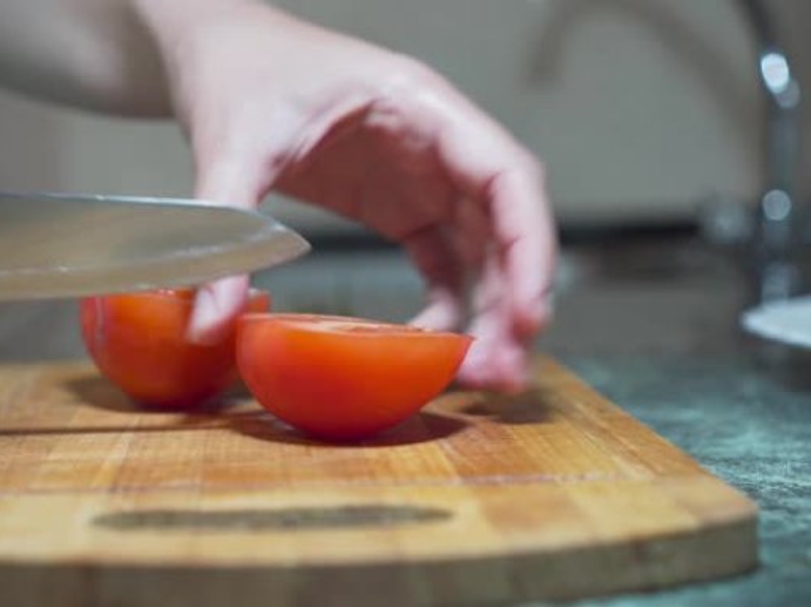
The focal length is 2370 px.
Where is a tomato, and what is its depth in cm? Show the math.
Pixel: (343, 370)
Opposite edges: (237, 365), (456, 373)
Size in pixels = √((456 − 237)² + (373 − 365)²) = 219 px
Real size ≈ 6.5 cm
Depth = focal length × real size ÷ size in pixels = 2370 × 6.5 ÷ 219 = 70.3 cm
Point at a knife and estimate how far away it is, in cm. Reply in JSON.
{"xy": [3, 244], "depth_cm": 72.9}
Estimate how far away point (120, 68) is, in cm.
91.5
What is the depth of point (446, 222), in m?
0.858
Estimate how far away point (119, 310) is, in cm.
77.1
